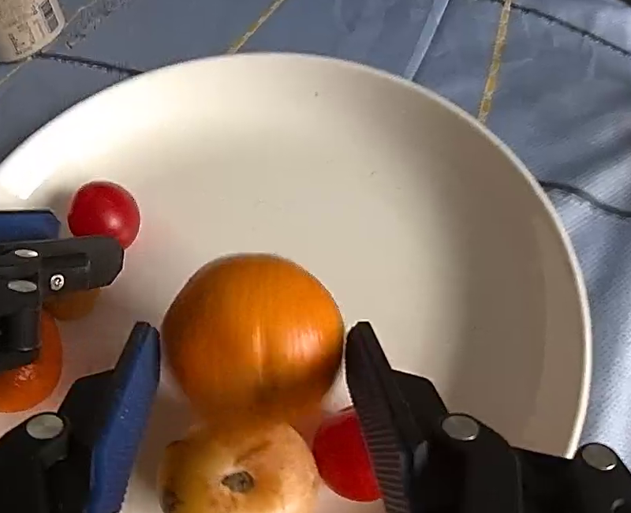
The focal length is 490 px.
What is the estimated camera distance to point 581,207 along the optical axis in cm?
21.5

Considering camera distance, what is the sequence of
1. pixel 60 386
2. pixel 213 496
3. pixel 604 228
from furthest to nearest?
pixel 604 228, pixel 60 386, pixel 213 496

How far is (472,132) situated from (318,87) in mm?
77

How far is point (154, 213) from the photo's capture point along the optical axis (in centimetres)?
20.8

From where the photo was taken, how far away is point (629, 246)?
20.3 cm

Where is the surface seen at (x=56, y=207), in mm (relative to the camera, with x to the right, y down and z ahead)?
(-121, -22, 203)

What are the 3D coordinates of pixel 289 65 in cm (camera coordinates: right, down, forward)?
(-1.1, -9.2, 22.1)

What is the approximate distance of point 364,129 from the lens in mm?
219

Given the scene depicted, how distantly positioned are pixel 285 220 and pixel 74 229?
0.293 feet

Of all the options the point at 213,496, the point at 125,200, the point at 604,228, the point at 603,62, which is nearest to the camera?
the point at 213,496

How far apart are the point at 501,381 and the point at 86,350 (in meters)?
0.157

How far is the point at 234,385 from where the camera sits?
105 millimetres

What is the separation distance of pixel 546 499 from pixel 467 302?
117 mm

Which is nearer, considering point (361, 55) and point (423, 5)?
point (361, 55)

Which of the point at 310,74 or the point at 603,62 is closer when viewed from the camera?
the point at 310,74

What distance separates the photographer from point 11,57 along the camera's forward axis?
11.01 inches

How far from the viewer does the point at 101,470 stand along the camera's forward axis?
0.067 meters

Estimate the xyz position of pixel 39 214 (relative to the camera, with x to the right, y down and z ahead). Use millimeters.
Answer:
(-110, -16, 171)

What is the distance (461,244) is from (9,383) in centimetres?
17.8

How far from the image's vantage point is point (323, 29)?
0.953 ft

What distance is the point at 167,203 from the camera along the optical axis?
0.210 metres

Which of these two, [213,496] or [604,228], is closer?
[213,496]

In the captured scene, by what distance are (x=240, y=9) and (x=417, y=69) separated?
135 millimetres
